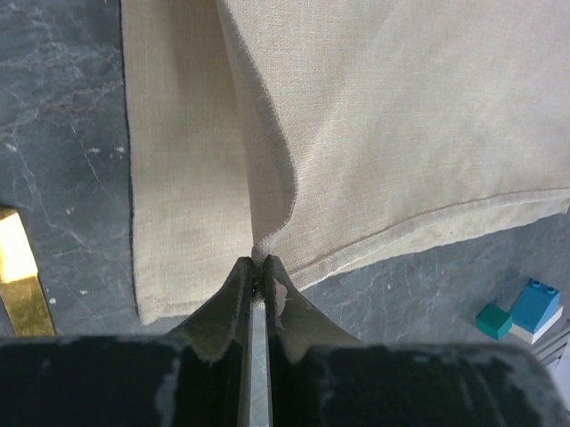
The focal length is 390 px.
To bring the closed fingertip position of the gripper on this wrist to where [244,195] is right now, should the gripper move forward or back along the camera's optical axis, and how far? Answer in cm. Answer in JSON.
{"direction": "forward", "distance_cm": 6.2}

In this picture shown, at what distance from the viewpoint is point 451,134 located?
27.9cm

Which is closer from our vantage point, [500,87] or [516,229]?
[500,87]

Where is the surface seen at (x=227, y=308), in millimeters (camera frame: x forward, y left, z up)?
(91, 14, -23)

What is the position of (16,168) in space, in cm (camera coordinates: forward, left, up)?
(14.5, 10.6, 1.8)

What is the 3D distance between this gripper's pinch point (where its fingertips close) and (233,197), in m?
0.067

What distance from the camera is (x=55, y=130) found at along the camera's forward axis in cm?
14.8

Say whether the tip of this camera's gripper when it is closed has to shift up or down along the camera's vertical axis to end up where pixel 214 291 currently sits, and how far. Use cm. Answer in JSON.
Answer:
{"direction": "down", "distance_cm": 2.6}

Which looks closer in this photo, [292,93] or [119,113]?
[119,113]

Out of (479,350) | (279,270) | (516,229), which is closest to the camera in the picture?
(479,350)

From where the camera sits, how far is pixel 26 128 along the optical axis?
0.142m

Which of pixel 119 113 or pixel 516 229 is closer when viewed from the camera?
pixel 119 113

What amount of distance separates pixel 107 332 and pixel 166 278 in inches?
1.57

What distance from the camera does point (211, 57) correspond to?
173mm

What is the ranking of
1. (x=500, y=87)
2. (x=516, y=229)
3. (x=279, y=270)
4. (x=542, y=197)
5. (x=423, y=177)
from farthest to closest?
(x=516, y=229), (x=542, y=197), (x=500, y=87), (x=423, y=177), (x=279, y=270)

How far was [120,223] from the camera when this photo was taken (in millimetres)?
177

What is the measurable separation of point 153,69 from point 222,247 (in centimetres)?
9.9

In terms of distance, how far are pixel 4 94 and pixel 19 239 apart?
0.058 metres

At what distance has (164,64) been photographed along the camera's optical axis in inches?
6.41

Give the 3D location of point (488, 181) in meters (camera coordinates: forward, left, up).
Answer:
(0.318, -0.163, 0.026)

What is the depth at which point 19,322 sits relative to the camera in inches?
6.42

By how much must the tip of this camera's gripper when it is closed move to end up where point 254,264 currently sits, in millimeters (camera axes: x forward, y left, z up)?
(-18, 0, 2)

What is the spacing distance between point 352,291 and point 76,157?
0.215 m

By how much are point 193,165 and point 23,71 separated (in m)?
0.078

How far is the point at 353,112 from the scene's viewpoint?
22.0cm

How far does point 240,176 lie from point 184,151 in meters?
0.035

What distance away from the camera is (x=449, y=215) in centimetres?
30.0
